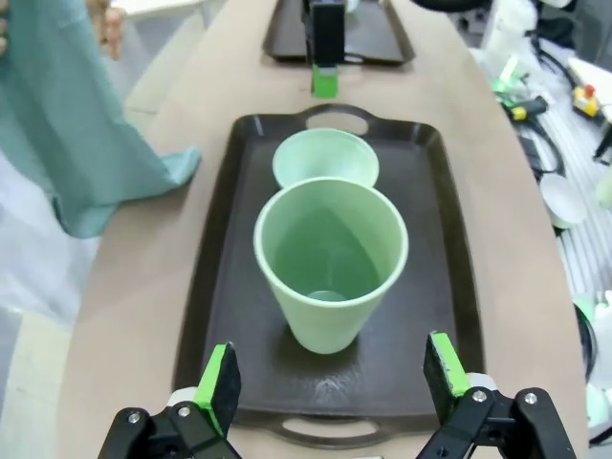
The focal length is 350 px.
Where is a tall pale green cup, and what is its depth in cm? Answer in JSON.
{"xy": [330, 241], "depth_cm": 27.4}
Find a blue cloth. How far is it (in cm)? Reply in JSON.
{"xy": [90, 177], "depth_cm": 35.9}
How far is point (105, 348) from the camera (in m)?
0.318
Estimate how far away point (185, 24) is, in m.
2.611
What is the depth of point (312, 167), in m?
0.416
